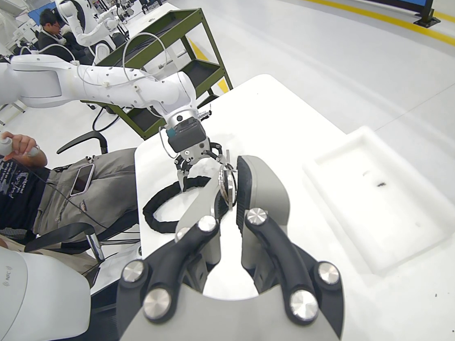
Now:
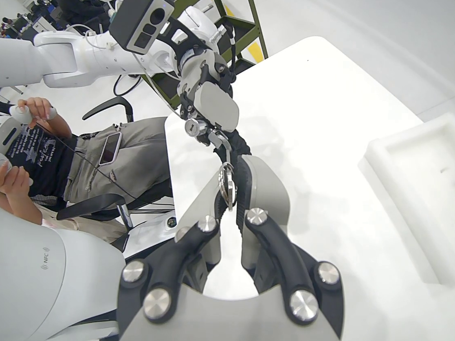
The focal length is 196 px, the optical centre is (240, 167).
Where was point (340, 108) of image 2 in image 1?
[283, 130]
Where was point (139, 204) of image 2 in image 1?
[110, 234]
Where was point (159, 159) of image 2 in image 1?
[130, 190]
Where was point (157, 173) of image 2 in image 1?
[128, 202]
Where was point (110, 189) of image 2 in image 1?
[80, 218]
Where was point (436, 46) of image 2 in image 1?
[381, 76]
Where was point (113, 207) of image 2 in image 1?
[83, 238]
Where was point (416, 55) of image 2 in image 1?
[365, 84]
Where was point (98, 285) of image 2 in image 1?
[59, 308]
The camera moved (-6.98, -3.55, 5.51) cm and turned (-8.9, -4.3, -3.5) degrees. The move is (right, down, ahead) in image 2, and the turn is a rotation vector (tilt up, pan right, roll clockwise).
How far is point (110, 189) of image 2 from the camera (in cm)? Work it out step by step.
Same point in image 1: (80, 218)
Lens distortion: too large to triangulate
Estimated depth ≈ 73.4 cm
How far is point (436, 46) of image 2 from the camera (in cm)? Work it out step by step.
Same point in image 1: (381, 76)
Lens distortion: too large to triangulate
Estimated depth ≈ 111.2 cm
